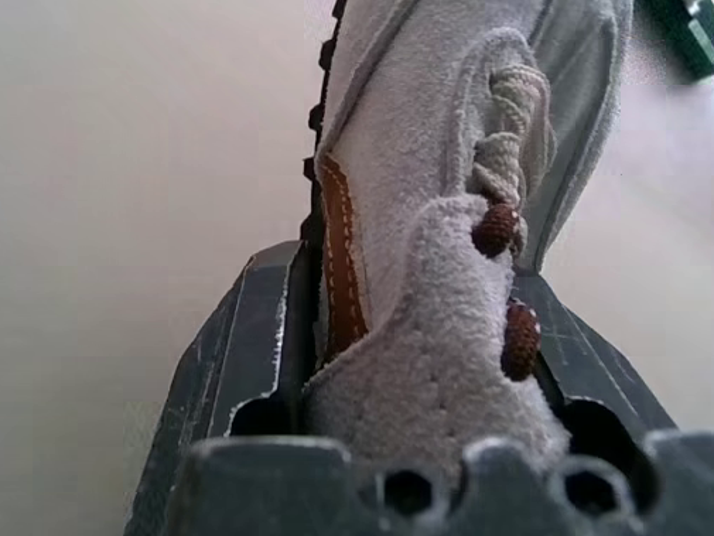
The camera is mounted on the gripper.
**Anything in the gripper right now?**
Yes, a light grey suede shoe is between the jaws.

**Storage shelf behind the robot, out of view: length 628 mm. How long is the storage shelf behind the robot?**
The storage shelf is 628 mm long.

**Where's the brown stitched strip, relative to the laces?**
To the left of the laces

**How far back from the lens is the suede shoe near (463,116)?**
69 millimetres

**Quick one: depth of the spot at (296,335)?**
69 millimetres

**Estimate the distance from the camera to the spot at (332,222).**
75 millimetres

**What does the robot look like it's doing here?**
It looks like it's picking up or moving a shoe.

